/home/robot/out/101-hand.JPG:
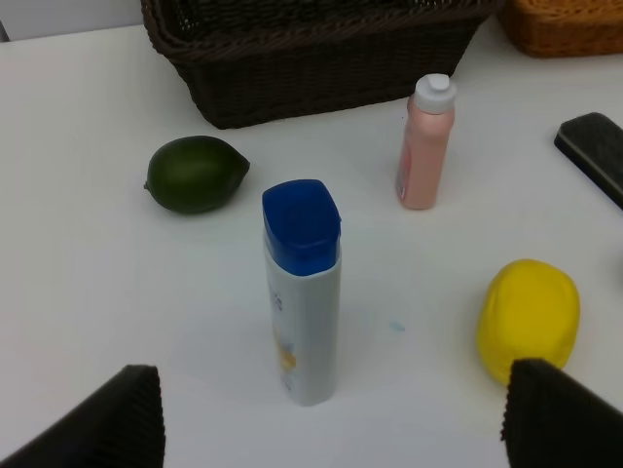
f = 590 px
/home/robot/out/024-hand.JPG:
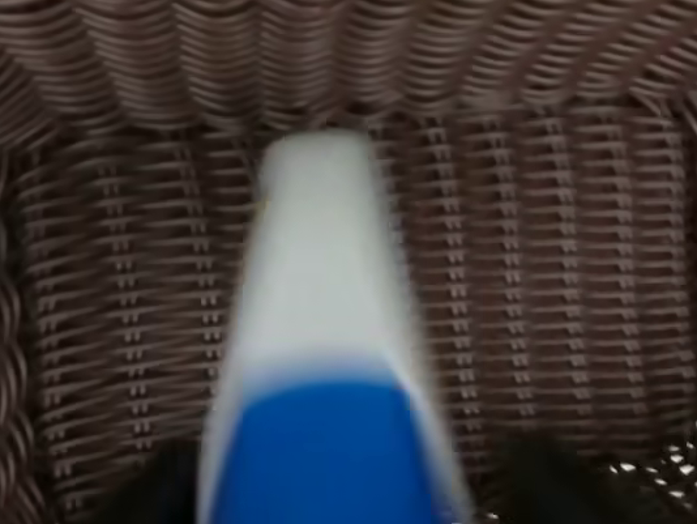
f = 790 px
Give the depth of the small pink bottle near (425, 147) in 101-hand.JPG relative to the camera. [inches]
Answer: 16.9 inches.
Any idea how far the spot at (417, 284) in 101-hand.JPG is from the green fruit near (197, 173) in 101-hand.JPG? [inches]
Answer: 7.3 inches.
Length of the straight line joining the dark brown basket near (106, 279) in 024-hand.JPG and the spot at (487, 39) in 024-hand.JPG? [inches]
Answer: 5.3 inches.
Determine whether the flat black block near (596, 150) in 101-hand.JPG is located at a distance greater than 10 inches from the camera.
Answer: Yes.
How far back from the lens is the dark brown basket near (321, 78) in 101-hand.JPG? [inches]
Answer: 20.1 inches.
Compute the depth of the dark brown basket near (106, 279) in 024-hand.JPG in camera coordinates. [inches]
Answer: 9.7 inches.
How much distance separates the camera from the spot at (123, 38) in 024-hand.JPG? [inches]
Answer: 7.8 inches.
